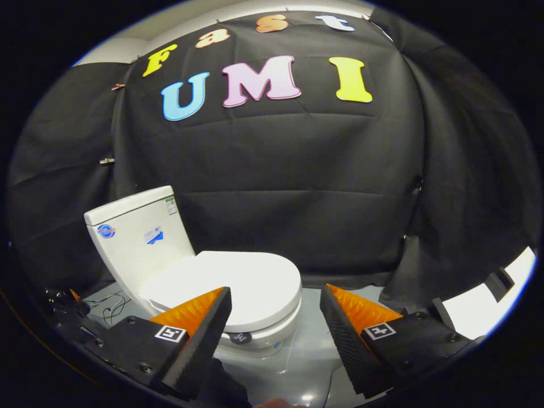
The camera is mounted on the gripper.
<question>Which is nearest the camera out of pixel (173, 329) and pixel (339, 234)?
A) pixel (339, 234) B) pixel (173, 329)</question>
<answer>B</answer>
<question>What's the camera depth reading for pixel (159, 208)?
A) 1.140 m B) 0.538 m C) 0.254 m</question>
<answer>B</answer>
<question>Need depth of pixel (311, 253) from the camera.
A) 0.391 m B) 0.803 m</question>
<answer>B</answer>
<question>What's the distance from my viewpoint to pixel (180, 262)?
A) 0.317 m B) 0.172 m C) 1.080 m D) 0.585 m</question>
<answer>D</answer>
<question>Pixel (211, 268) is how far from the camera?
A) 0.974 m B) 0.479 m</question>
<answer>B</answer>
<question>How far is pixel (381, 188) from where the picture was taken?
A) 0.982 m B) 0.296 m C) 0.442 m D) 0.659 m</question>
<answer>D</answer>
